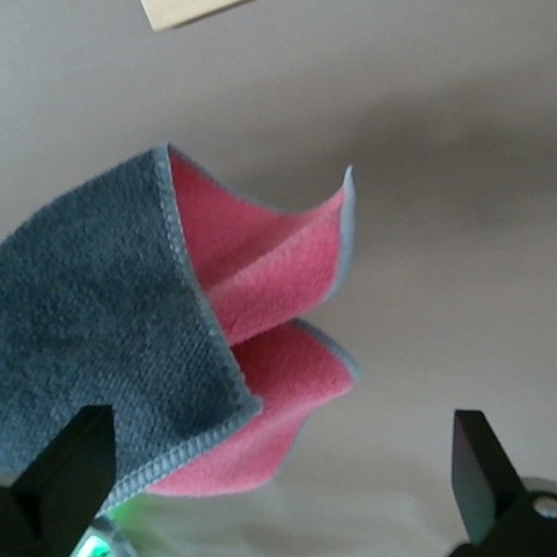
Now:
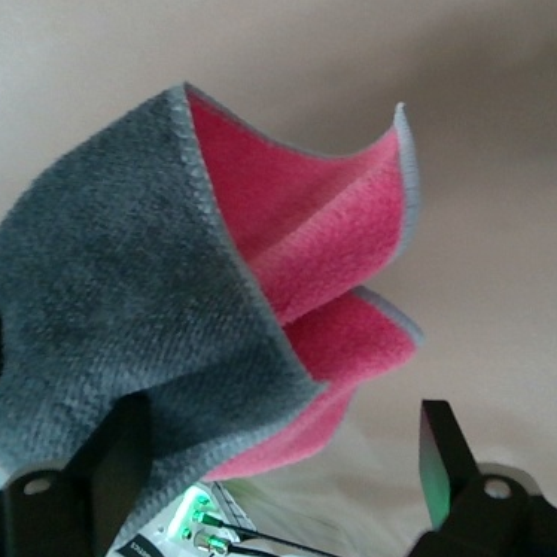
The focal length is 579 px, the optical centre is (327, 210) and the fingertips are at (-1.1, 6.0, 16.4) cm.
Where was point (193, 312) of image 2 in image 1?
[155, 329]
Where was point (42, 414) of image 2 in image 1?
[14, 401]
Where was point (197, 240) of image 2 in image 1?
[165, 273]
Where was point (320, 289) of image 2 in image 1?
[264, 312]
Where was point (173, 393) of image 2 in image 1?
[137, 391]
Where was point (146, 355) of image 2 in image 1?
[114, 362]
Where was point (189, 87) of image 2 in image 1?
[171, 147]
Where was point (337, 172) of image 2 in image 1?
[289, 222]
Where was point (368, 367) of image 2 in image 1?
[306, 392]
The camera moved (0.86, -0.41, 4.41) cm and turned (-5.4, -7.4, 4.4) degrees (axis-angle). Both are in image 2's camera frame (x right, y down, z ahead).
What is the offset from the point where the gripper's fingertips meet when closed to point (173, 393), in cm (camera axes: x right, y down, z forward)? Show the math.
Same point in image 1: (137, 391)
Lens distortion: small
Corrected for the turn = (137, 391) rotated by (5.4, 7.4, -4.4) degrees = (232, 338)
Parallax in x = 232 − 173 = 59 px
Pixels from centre = 232 − 327 = -95 px
Depth = (focal length × move right − pixels from centre × move ahead) ÷ parallax = (579 × 0.86 − (-95) × 4.41) ÷ 59 = (497.94 − (-418.95)) ÷ 59 = 916.89 ÷ 59 = 15.5 cm
Right of the camera = (x − centre x) × depth ÷ focal length = (173 − 327) × 15.5 ÷ 579 = -4.1 cm
Down from the camera = (y − centre y) × depth ÷ focal length = (393 − 210) × 15.5 ÷ 579 = 4.9 cm
Offset = (right, down, depth) − fingertips = (-4.1, 4.9, 15.5) − (-1.1, 6.0, 16.4) = (-3.0, -1.1, -0.9) cm
Is that point where the fingertips would close? maybe
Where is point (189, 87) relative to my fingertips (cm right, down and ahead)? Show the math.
Same point in image 1: (171, 147)
Lens distortion: small
Corrected for the turn = (171, 147) rotated by (5.4, 7.4, -4.4) degrees = (241, 103)
Parallax in x = 241 − 189 = 52 px
Pixels from centre = 241 − 327 = -86 px
Depth = (focal length × move right − pixels from centre × move ahead) ÷ parallax = (579 × 0.86 − (-86) × 4.41) ÷ 52 = (497.94 − (-379.26)) ÷ 52 = 877.2 ÷ 52 = 16.9 cm
Right of the camera = (x − centre x) × depth ÷ focal length = (189 − 327) × 16.9 ÷ 579 = -4.0 cm
Down from the camera = (y − centre y) × depth ÷ focal length = (87 − 210) × 16.9 ÷ 579 = -3.6 cm
Offset = (right, down, depth) − fingertips = (-4.0, -3.6, 16.9) − (-1.1, 6.0, 16.4) = (-2.9, -9.6, 0.5) cm
Is that point where the fingertips would close? no
